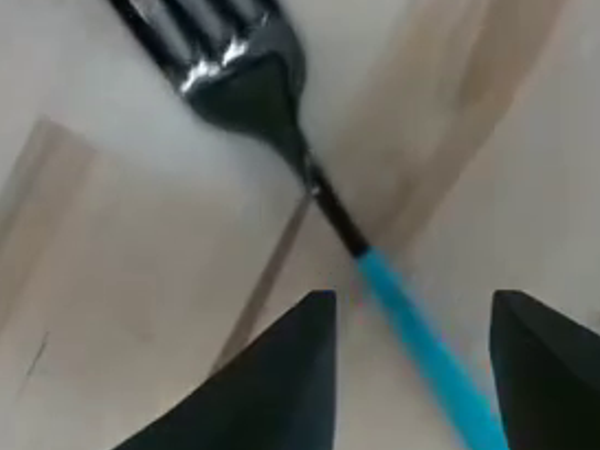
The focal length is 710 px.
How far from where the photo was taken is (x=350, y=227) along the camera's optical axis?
122mm

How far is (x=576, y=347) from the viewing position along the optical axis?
0.085 meters

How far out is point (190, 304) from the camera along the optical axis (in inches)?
4.94

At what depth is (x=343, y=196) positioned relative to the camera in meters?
0.122

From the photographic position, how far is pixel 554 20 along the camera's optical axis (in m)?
0.117

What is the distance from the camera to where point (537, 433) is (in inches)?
3.47

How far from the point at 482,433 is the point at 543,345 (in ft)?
0.156

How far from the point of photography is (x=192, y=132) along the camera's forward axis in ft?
0.398

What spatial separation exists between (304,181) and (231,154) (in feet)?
0.042

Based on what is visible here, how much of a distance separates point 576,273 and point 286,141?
0.184 feet

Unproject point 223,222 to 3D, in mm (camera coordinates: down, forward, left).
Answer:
(0, 123, 13)

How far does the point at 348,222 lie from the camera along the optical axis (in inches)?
4.79

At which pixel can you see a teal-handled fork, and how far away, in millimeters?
[253,82], 118 millimeters

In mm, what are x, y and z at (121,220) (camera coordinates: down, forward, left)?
(-1, 124, 30)

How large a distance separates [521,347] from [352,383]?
4.1cm
